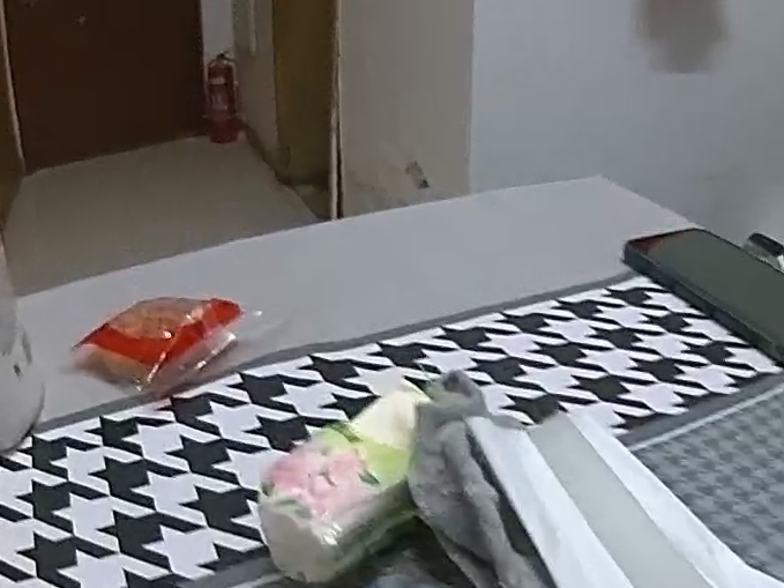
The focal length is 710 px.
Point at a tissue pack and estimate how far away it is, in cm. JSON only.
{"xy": [336, 489], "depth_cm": 21.6}
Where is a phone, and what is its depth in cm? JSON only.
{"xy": [753, 302], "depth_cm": 39.0}
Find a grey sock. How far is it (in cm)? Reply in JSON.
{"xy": [487, 533], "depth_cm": 20.5}
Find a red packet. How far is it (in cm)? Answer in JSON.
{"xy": [159, 328], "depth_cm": 31.9}
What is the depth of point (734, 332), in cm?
38.0
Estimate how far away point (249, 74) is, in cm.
291.5
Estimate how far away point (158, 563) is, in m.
0.232
